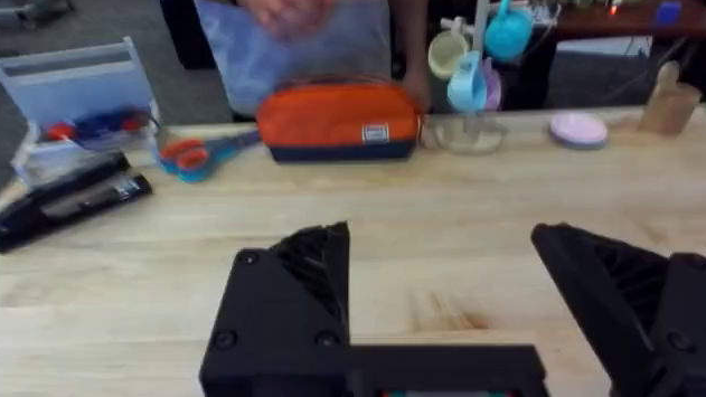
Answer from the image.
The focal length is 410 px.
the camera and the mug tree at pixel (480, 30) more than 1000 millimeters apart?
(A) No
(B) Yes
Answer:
A
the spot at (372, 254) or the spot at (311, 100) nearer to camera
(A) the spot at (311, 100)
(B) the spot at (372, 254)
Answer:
B
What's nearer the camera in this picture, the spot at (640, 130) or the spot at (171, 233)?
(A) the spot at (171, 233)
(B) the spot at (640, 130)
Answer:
A
